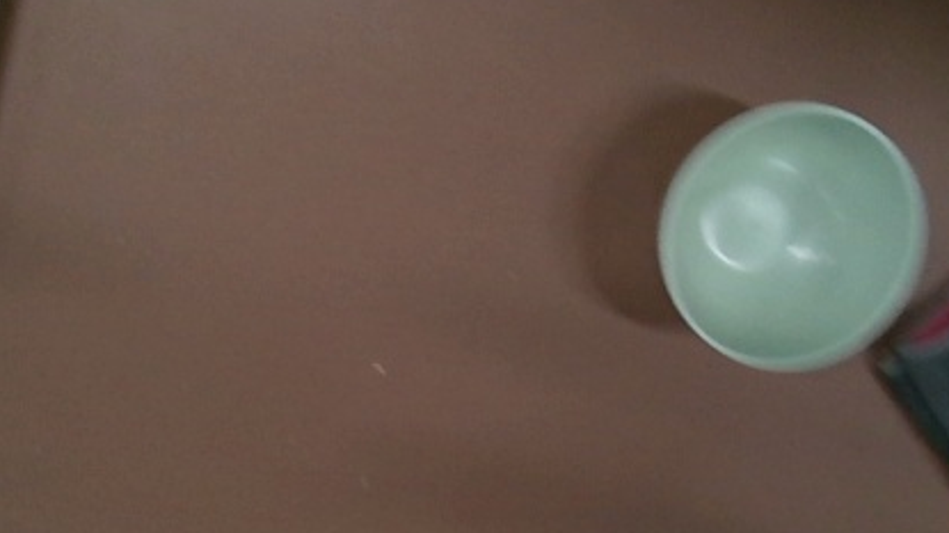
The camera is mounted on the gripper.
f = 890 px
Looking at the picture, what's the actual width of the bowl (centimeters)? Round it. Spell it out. twelve centimetres
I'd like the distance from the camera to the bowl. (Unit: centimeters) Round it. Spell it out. forty-four centimetres
